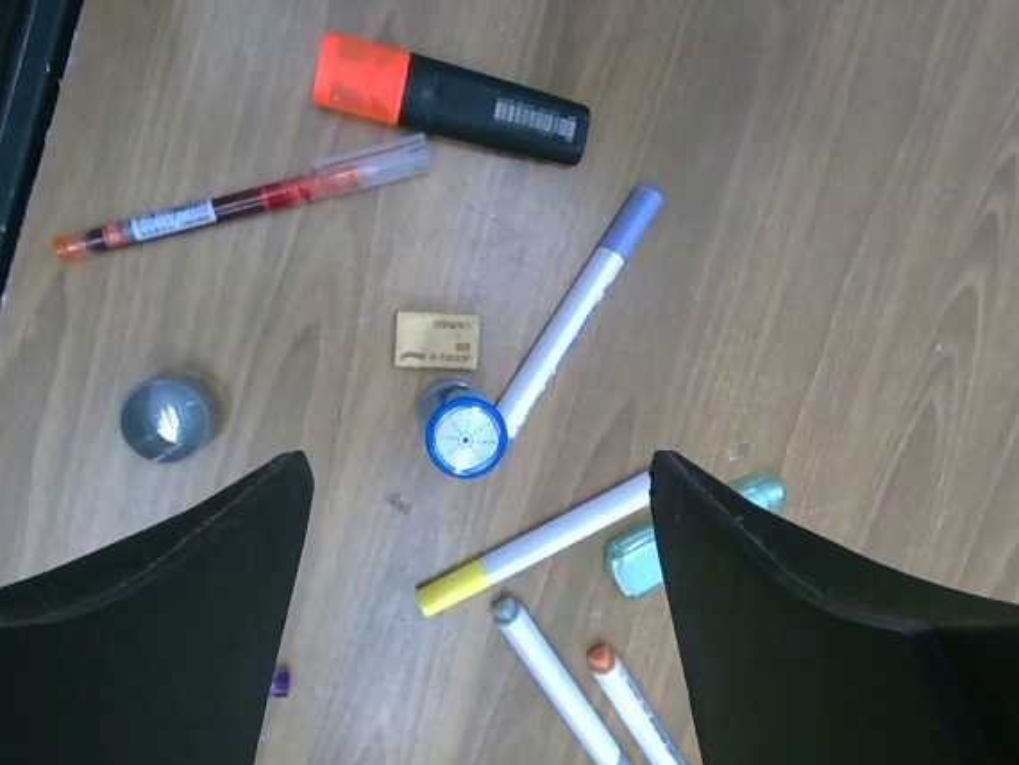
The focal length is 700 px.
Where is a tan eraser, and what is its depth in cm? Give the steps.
Pixel: (435, 340)
Opposite edges: (395, 339), (478, 342)
Apparent span = √((478 − 395)² + (342 − 339)²) = 83 px
Real span ≈ 3.2 cm
Distance from the camera = focal length × real span ÷ apparent span = 700 × 3.2 ÷ 83 = 27.0 cm
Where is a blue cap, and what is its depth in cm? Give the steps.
Pixel: (646, 201)
Opposite edges: (613, 250), (653, 189)
Apparent span = √((653 − 613)² + (250 − 189)²) = 73 px
Real span ≈ 3.0 cm
Distance from the camera = focal length × real span ÷ apparent span = 700 × 3.0 ÷ 73 = 28.8 cm
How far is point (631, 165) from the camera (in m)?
0.293
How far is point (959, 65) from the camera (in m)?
0.313
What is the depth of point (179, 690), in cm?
9.1
